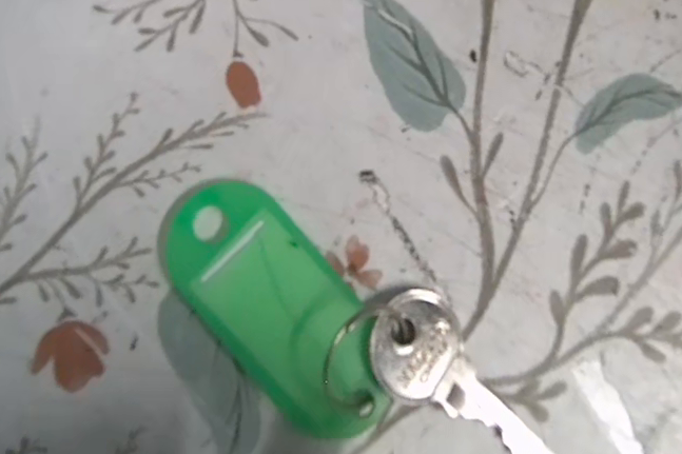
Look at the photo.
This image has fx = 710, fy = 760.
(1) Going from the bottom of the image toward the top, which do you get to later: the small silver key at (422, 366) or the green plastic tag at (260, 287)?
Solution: the green plastic tag
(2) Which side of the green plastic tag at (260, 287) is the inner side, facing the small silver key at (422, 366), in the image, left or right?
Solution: right
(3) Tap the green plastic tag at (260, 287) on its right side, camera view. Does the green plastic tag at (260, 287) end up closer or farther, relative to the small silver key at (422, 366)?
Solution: farther
